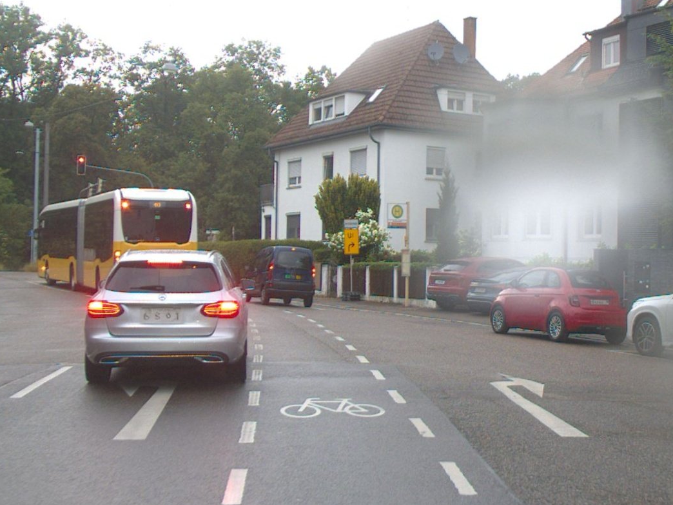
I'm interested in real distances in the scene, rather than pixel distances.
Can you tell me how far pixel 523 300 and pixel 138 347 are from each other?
13263 mm

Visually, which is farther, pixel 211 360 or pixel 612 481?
pixel 211 360

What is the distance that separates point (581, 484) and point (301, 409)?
3.54 meters

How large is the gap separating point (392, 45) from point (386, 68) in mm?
2969

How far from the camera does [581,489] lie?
6.44 metres

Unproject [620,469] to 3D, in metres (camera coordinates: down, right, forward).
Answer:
(1.39, 1.90, 6.85)

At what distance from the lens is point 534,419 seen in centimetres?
897

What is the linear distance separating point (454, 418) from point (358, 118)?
43021 mm

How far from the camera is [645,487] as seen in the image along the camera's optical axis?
652cm

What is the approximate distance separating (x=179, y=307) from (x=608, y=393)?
459cm

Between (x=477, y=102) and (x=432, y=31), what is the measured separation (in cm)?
444

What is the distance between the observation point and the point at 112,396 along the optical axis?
10432mm

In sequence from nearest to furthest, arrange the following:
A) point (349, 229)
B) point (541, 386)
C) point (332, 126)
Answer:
point (541, 386) < point (349, 229) < point (332, 126)

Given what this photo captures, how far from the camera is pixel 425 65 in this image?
52.1 m

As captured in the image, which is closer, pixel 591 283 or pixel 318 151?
pixel 591 283

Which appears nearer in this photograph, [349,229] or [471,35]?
[349,229]

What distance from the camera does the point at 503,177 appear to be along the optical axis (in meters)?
41.6

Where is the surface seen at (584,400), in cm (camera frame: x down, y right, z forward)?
(141, 247, 1021)

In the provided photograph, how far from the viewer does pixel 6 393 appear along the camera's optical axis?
1049cm

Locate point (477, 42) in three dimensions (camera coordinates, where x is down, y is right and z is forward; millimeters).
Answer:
(-10658, 7511, 55007)

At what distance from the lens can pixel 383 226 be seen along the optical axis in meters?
41.3

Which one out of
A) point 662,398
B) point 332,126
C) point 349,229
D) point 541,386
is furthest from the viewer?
point 332,126

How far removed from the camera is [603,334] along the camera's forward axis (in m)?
21.8
